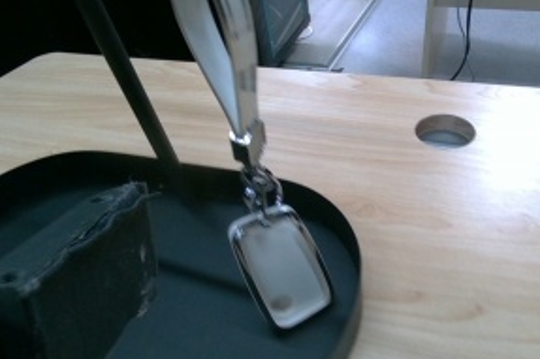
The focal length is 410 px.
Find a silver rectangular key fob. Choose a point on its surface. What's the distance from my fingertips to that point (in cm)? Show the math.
Where the fingertips would meet: pixel (353, 196), depth ≈ 11.2 cm
Silver rectangular key fob: pixel (281, 264), depth ≈ 20.9 cm
Ahead = object depth - fingertip depth = 20.9 - 11.2 = 9.7 cm
Right of the fingertips ≈ -2.9 cm
Down from the fingertips ≈ 4.0 cm
Straight-line distance = √(ahead² + right² + down²) = √(9.7² + (-2.9)² + 4.0²) = 10.9 cm
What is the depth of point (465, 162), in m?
0.313
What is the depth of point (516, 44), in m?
1.779
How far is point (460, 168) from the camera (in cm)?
30.9
